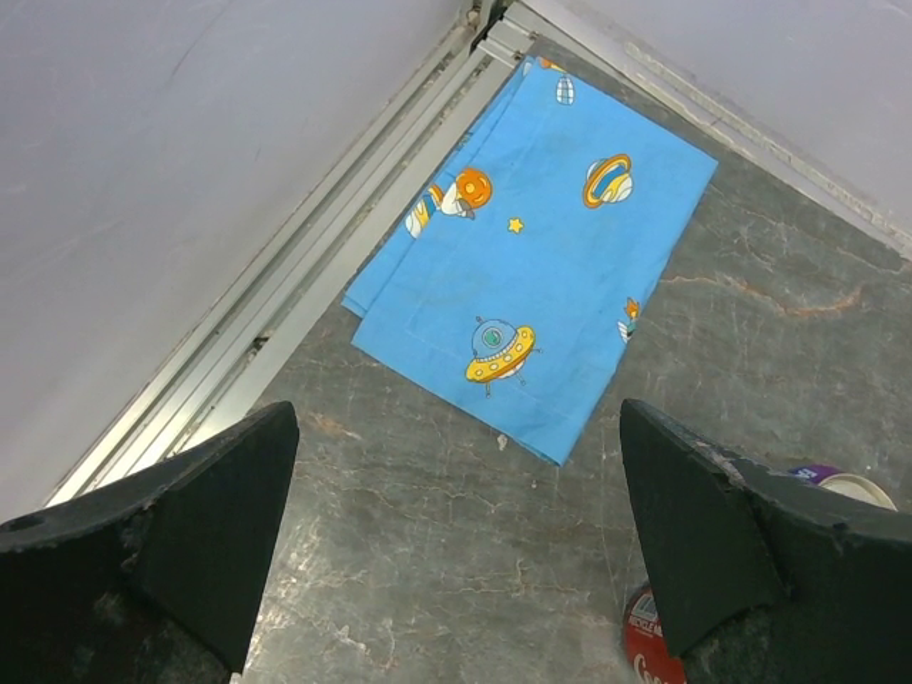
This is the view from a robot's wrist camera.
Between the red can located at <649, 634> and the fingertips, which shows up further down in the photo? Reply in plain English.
The red can located at <649, 634> is further down in the photo.
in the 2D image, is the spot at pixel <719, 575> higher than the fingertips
No.
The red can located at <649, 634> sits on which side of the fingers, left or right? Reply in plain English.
Right.
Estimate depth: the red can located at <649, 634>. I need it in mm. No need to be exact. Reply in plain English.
Roughly 321 mm.
